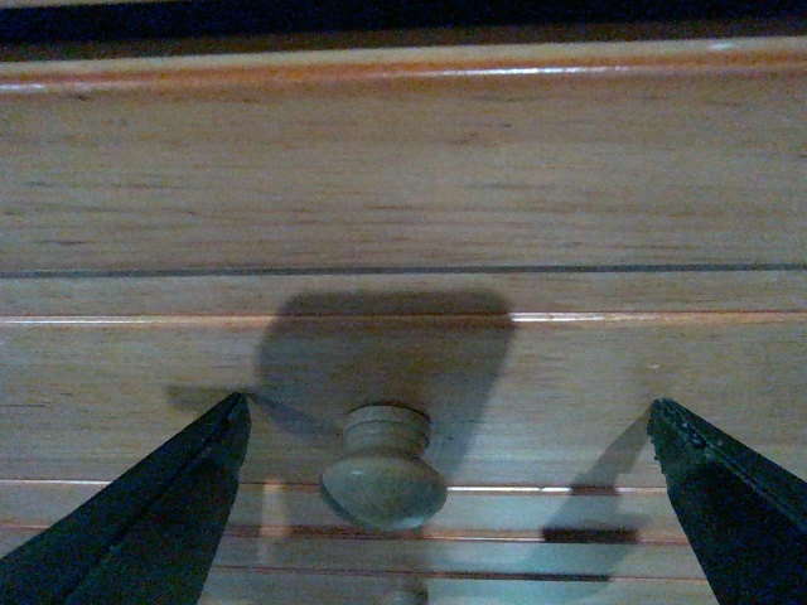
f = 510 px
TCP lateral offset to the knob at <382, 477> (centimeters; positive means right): -1.3
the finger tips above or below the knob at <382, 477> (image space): above
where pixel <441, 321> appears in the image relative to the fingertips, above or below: above
